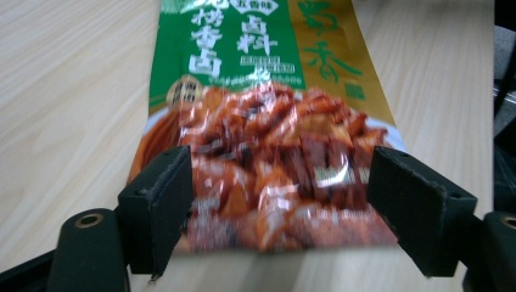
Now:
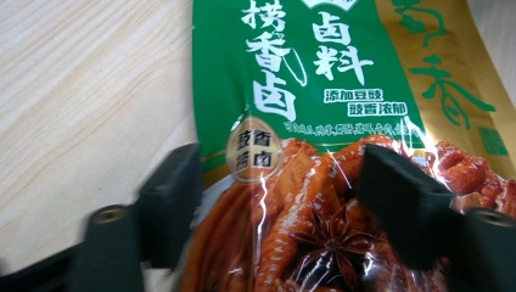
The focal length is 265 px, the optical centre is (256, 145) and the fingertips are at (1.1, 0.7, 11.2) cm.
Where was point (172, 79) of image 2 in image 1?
[144, 56]
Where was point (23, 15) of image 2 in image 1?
[45, 19]
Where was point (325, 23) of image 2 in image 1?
[250, 22]
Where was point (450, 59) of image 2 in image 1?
[335, 43]
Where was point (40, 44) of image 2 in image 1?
[56, 35]
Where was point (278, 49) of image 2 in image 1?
[213, 36]
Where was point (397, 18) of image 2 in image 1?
[303, 20]
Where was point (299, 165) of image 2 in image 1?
[213, 101]
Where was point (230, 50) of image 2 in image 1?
[179, 38]
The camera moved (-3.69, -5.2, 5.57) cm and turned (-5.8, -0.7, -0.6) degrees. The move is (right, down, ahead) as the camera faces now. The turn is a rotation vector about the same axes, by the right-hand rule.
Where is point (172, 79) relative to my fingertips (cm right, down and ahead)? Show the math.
In image 1: (144, 56)
Lens distortion: small
Without the rotation = (144, 56) rotated by (5.8, 0.7, 0.6) degrees = (144, 24)
Shift in y = 24 - 79 = -55 px
Pixels from centre = 24 - 145 = -121 px
Depth = (focal length * move down - pixels from centre * move ahead) / shift = (265 * (-5.2) - (-121) * 5.57) / (-55) = (-1378 - (-673.97)) / (-55) = -704.03 / (-55) = 12.8 cm
Right of the camera = (x - centre x) * depth / focal length = (172 - 256) * 12.8 / 265 = -4.1 cm
Down from the camera = (y - centre y) * depth / focal length = (79 - 145) * 12.8 / 265 = -3.2 cm
Offset = (right, down, depth) - fingertips = (-4.1, -3.2, 12.8) - (1.1, 0.7, 11.2) = (-5.2, -3.9, 1.6) cm
Would the fingertips close on that exact spot? no
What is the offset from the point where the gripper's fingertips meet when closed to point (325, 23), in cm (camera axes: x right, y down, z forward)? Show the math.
In image 1: (250, 22)
Lens distortion: small
Without the rotation = (250, 22) rotated by (5.8, 0.7, 0.6) degrees = (255, -12)
Shift in x = 255 - 325 = -70 px
Pixels from centre = 255 - 256 = -1 px
Depth = (focal length * move right - pixels from centre * move ahead) / shift = (265 * (-3.69) - (-1) * 5.57) / (-70) = (-977.85 - (-5.57)) / (-70) = -972.28 / (-70) = 13.9 cm
Right of the camera = (x - centre x) * depth / focal length = (325 - 256) * 13.9 / 265 = 3.6 cm
Down from the camera = (y - centre y) * depth / focal length = (23 - 145) * 13.9 / 265 = -6.4 cm
Offset = (right, down, depth) - fingertips = (3.6, -6.4, 13.9) - (1.1, 0.7, 11.2) = (2.5, -7.1, 2.7) cm
Would the fingertips close on that exact spot? no
